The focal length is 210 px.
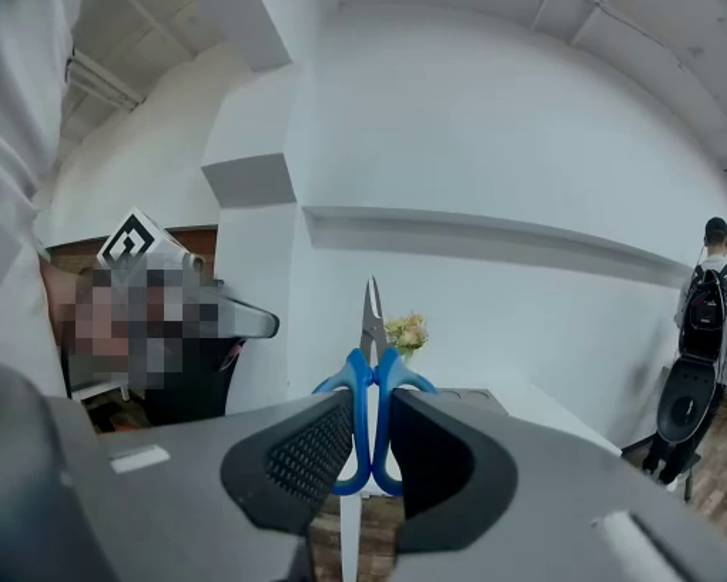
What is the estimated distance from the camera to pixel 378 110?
2.528 feet

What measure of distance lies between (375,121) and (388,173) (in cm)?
26.3

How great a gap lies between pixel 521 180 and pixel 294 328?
3.717ft

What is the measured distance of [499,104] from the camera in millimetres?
689

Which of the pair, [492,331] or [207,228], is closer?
[492,331]

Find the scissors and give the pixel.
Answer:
[372, 404]

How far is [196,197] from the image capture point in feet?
3.19

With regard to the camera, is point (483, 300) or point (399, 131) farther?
point (483, 300)

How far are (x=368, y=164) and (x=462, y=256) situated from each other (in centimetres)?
56.5

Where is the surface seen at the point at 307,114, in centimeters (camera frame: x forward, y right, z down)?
(75.2, -25.1, -74.7)

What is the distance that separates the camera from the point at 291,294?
0.84 meters

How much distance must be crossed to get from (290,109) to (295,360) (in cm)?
101.4

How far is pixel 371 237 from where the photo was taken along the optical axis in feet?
3.16

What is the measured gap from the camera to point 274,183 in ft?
2.50

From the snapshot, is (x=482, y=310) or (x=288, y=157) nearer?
(x=288, y=157)

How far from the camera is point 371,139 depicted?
2.560ft

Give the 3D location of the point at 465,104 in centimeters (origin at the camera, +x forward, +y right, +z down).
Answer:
(71.3, 44.2, -83.5)

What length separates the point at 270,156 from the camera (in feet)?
2.21
